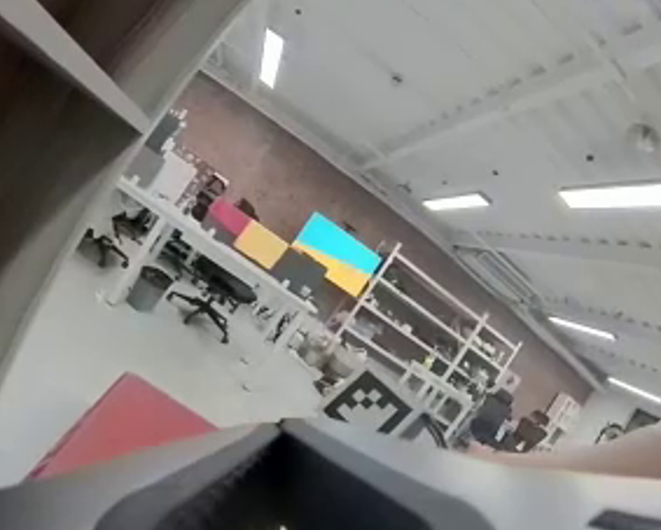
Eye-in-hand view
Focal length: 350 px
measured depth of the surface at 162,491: 6 cm
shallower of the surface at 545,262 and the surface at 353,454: the surface at 353,454
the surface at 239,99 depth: 446 cm
